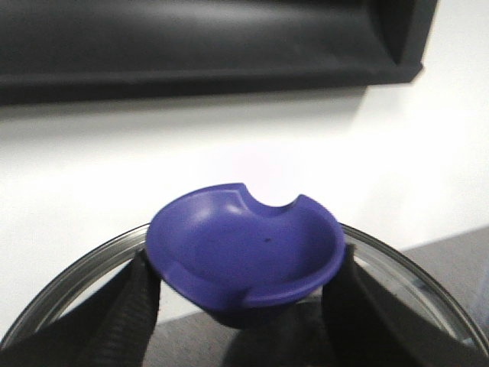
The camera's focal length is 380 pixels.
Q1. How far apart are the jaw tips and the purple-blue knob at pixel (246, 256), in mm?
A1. 6 millimetres.

